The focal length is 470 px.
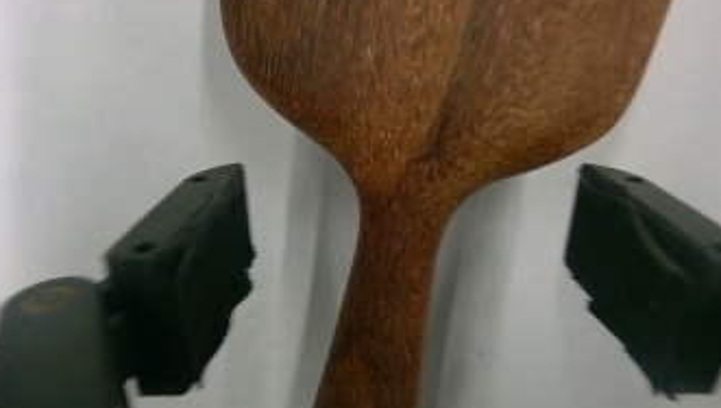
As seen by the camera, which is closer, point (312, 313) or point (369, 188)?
point (369, 188)

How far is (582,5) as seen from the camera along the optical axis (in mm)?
74

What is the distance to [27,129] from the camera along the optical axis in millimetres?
118

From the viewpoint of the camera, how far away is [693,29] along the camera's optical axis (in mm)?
120

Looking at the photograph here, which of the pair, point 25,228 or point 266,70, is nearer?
point 266,70

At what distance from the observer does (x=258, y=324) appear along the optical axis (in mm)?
127

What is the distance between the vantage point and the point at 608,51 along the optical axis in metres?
0.081

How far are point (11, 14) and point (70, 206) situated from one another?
0.046m

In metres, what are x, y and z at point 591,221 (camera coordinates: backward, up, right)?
(-0.091, -0.003, 0.045)

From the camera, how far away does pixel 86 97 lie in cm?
11.8

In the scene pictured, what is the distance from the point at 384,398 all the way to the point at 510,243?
0.186ft

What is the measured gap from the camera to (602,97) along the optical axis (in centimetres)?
8.5

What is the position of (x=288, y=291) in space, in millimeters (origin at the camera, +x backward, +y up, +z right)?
(-126, -23, -19)

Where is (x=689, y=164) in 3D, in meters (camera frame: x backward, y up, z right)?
(-0.125, 0.011, 0.090)

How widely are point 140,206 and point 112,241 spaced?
1.2cm

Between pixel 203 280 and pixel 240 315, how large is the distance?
0.053 metres

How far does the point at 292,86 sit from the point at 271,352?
0.247ft

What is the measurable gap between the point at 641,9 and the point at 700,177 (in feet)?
0.237

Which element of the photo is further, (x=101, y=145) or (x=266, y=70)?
(x=101, y=145)

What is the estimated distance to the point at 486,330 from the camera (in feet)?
0.423

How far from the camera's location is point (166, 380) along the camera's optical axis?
7.2 centimetres
